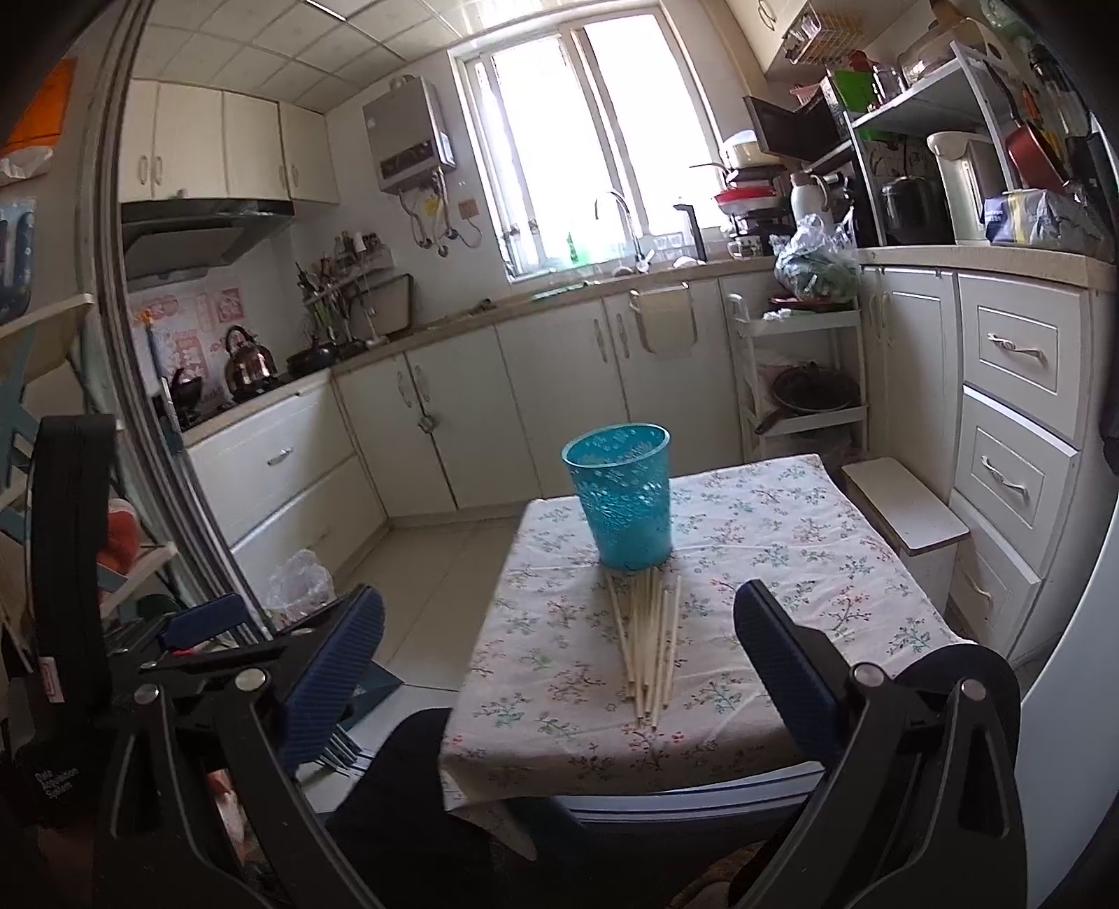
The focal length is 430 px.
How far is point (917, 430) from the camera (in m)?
0.744
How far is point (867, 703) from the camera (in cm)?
5.8
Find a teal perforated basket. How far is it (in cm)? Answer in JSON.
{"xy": [623, 503], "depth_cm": 49.0}
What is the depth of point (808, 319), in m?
0.913
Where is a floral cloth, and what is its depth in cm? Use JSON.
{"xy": [542, 721], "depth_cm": 34.7}
